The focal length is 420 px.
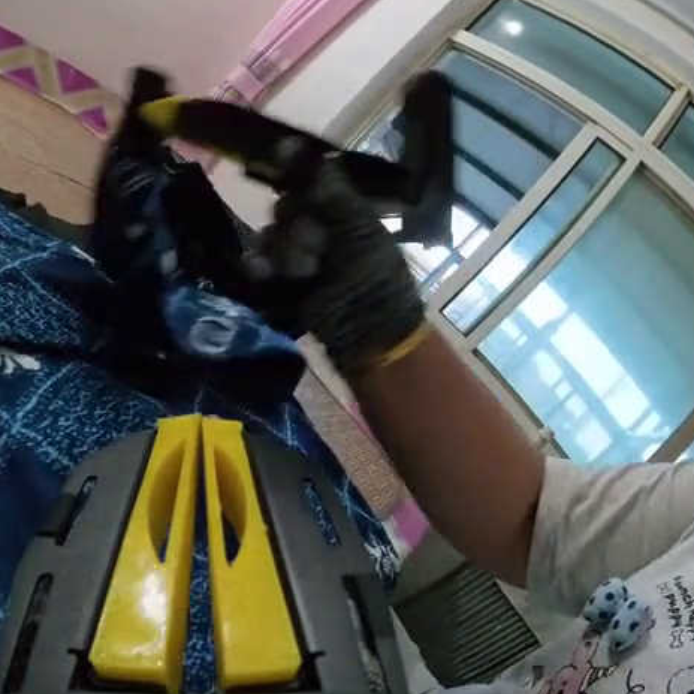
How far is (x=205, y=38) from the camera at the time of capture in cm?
189.1

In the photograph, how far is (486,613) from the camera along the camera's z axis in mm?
1275

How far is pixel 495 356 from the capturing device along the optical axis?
1762 millimetres

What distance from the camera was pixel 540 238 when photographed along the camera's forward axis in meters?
1.779

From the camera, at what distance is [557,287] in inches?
68.10

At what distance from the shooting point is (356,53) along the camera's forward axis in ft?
6.603

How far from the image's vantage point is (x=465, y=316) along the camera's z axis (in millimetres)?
1827

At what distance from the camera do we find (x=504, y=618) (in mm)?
1253
